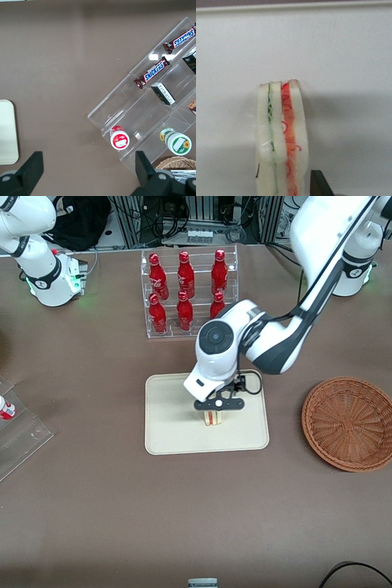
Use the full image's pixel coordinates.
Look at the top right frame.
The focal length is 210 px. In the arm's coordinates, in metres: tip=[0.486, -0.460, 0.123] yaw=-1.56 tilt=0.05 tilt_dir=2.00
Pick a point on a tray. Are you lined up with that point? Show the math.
Tray: pixel (200, 81)
Spot straight below the gripper: (257, 150)
Error right in the picture: about -0.075 m
Error up in the picture: about 0.063 m
Picture right, in the arm's axes = (cos(yaw), sin(yaw)) = (cos(-1.56), sin(-1.56)) = (0.011, -1.000)
Picture up, in the arm's axes = (-sin(yaw), cos(yaw)) = (1.000, 0.011)
Move = error right * picture right + error up * picture up = -0.075 * (0.011, -1.000) + 0.063 * (1.000, 0.011) = (0.062, 0.076) m
New position = tip + move = (0.486, -0.460) + (0.062, 0.076) = (0.548, -0.384) m
Distance to move = sqrt(0.062^2 + 0.076^2) = 0.098 m
Lined up (within 0.02 m)? 0.098 >= 0.02, so no
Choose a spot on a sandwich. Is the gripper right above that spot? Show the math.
Sandwich: pixel (280, 153)
Spot straight below the gripper: (257, 150)
Error right in the picture: about 0.022 m
Error up in the picture: about -0.001 m
Picture right, in the arm's axes = (cos(yaw), sin(yaw)) = (cos(-1.56), sin(-1.56)) = (0.011, -1.000)
Picture up, in the arm's axes = (-sin(yaw), cos(yaw)) = (1.000, 0.011)
Move = error right * picture right + error up * picture up = 0.022 * (0.011, -1.000) + (-0.001) * (1.000, 0.011) = (-0.001, -0.022) m
New position = tip + move = (0.486, -0.460) + (-0.001, -0.022) = (0.485, -0.482) m
Distance to move = sqrt((-0.001)^2 + (-0.022)^2) = 0.022 m
Lined up (within 0.02 m)? 0.022 >= 0.02, so no
